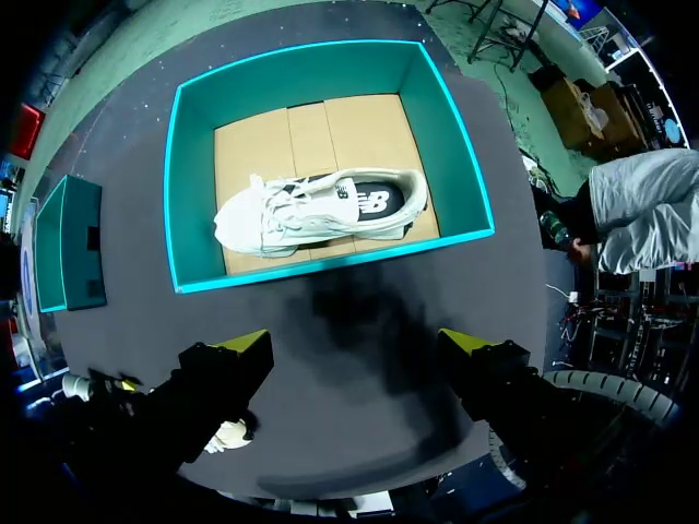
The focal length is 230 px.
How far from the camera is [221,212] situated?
0.281 metres

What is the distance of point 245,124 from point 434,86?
1.047ft

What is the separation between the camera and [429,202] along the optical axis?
36.4 cm

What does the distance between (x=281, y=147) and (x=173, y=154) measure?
182 millimetres

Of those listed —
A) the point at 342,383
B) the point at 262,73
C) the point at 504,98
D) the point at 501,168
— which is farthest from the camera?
the point at 504,98

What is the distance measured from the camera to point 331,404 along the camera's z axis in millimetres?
345

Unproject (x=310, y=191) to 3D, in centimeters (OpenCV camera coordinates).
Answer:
(-5.1, -7.0, 26.0)

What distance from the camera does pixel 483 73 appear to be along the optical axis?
4.167 feet

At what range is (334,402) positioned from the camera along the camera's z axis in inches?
13.61

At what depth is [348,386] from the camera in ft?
1.146

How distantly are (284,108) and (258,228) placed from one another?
239 mm

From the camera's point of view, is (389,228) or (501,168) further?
(501,168)

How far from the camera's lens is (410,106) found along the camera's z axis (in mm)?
338

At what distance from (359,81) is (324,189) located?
225mm

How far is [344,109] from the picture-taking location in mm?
354

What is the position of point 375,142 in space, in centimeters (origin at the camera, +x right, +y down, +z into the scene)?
(3.4, -18.3, 35.8)

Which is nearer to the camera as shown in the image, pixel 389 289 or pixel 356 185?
pixel 356 185

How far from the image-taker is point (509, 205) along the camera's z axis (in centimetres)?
39.1

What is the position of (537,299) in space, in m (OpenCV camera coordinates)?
(0.413, 0.109, 0.393)

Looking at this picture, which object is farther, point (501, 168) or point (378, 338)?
point (501, 168)

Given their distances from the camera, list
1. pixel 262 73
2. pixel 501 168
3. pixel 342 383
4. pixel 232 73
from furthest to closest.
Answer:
1. pixel 501 168
2. pixel 342 383
3. pixel 262 73
4. pixel 232 73

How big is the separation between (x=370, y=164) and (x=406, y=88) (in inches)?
6.36

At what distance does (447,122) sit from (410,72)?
0.444 ft
